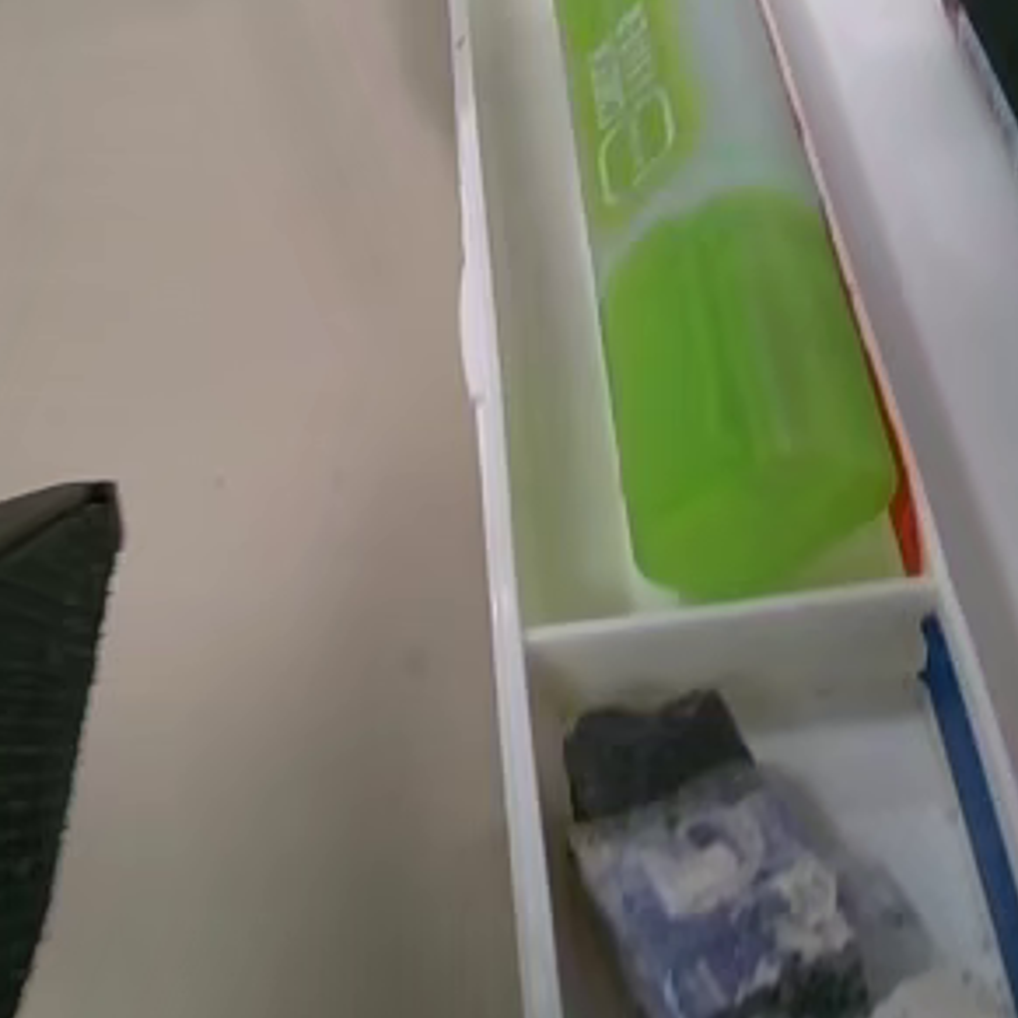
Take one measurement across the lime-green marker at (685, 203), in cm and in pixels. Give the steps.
True size ~ 2.6 cm
Edge pixels: (589, 219), (813, 182)
Size in pixels = sqrt((813 - 589)**2 + (219 - 182)**2) = 227 px
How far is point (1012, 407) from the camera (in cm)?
15.5
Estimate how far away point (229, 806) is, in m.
0.14
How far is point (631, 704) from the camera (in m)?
0.14
